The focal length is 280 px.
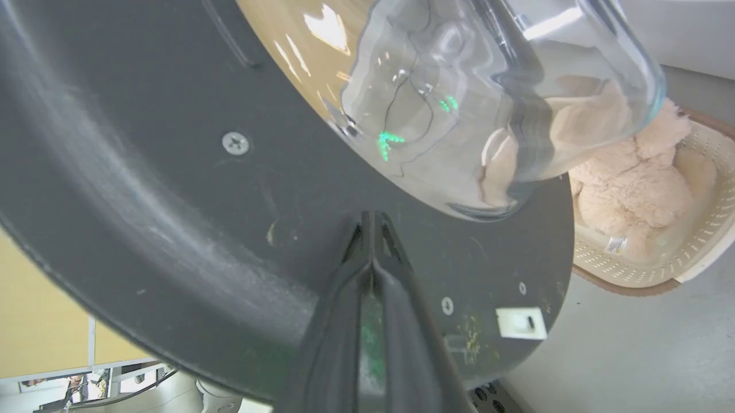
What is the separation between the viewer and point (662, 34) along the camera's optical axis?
1.130ft

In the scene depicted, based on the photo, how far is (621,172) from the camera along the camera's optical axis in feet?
1.22

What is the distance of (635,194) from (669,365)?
27.6 cm

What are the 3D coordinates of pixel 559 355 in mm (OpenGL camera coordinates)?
(361, -288, -512)

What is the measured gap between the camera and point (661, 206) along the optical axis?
1.160 ft

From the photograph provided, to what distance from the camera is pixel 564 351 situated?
1.659 ft

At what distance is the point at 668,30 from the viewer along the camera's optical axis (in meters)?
0.33

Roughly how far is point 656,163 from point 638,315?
9.91 inches

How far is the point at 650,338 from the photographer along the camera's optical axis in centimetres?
41.5

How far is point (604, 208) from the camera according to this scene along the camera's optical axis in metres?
0.39

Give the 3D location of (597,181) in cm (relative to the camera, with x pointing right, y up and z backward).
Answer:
(32.8, 3.0, -39.1)

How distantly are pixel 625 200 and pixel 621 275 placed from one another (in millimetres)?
102

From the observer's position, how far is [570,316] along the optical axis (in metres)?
0.51

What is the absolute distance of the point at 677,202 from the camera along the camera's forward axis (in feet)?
1.14

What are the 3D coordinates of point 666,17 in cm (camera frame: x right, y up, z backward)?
(35.8, 22.1, -31.1)

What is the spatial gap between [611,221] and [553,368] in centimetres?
31.4
